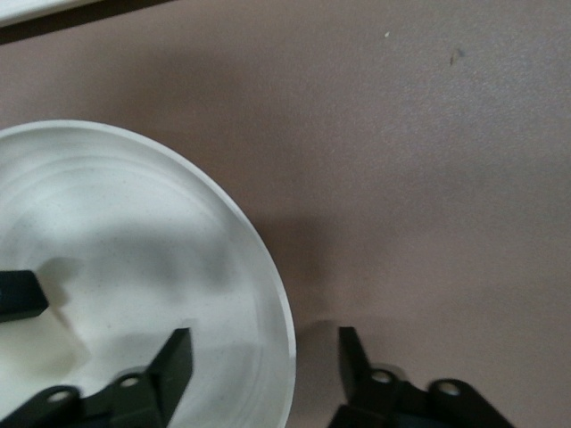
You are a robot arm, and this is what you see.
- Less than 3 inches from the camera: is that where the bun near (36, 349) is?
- Nope
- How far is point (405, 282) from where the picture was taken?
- 158 millimeters
